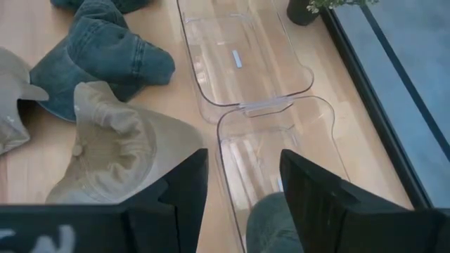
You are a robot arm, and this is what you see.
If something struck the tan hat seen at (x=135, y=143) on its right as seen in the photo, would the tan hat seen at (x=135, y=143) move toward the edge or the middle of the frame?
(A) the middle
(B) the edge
(B) the edge
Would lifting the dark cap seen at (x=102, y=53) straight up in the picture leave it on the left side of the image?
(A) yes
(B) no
(A) yes
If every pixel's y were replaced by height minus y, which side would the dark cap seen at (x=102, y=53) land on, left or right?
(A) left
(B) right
(A) left
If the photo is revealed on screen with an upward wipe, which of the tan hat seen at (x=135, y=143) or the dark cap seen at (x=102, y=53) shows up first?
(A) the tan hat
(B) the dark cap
(A) the tan hat
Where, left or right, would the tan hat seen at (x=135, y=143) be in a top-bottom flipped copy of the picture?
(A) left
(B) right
(A) left
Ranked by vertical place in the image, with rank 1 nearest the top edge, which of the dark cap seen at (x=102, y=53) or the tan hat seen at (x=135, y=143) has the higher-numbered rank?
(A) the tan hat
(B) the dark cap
(A) the tan hat
